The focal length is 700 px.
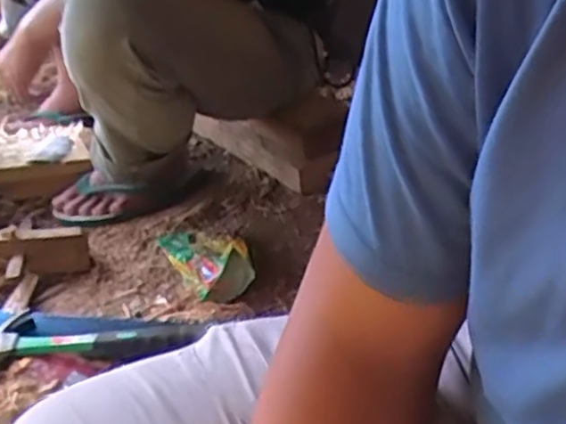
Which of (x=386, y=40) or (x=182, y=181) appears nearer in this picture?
(x=386, y=40)

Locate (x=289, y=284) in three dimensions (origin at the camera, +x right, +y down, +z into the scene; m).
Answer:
(0.009, 0.100, 0.958)

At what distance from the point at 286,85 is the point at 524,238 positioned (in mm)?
847

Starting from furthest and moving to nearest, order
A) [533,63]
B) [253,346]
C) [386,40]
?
[253,346], [386,40], [533,63]

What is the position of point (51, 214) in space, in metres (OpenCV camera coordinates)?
(-0.364, 0.004, 1.114)

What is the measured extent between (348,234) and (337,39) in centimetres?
124.0

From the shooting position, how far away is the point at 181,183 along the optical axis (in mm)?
1256

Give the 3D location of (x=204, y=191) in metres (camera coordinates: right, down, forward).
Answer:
(-0.132, -0.034, 1.179)

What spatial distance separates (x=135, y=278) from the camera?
97.1 cm

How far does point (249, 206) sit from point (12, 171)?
0.390 m

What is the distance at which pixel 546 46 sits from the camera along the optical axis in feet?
0.804

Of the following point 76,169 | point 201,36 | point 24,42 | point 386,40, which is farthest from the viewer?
point 76,169

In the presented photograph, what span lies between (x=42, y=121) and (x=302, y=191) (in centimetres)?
55.4

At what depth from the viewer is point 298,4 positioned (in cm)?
108.3

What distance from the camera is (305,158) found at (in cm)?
111.2

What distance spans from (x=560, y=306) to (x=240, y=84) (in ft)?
2.551

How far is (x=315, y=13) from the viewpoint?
1117 millimetres

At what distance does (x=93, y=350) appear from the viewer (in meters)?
0.816

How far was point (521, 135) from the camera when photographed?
26.7cm

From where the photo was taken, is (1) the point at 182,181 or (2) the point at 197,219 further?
(1) the point at 182,181

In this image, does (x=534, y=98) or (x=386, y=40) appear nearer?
(x=534, y=98)

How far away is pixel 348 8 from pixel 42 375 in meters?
1.130

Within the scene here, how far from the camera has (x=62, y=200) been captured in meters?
1.123
